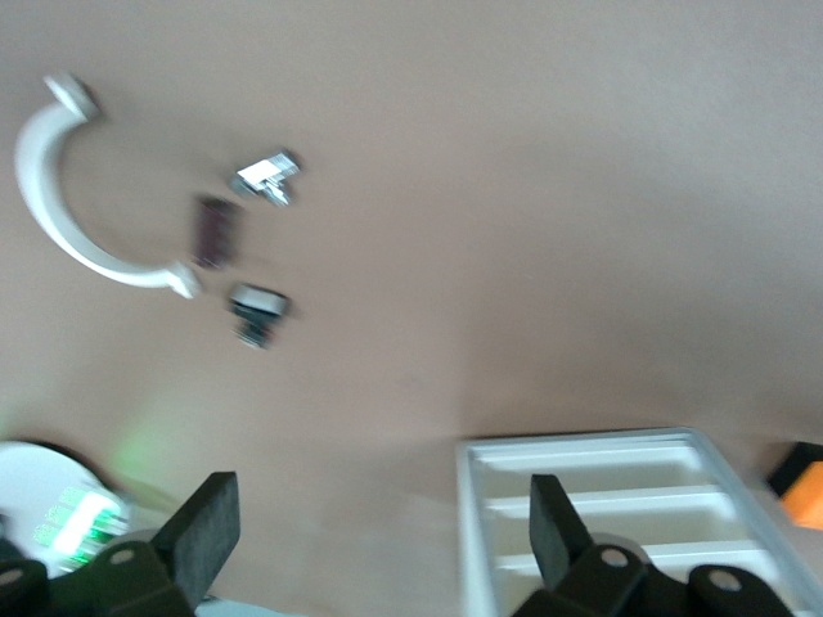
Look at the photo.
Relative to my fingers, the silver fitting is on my left.
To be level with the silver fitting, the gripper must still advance 27.7 cm.
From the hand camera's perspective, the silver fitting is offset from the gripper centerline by 15.4 cm up.
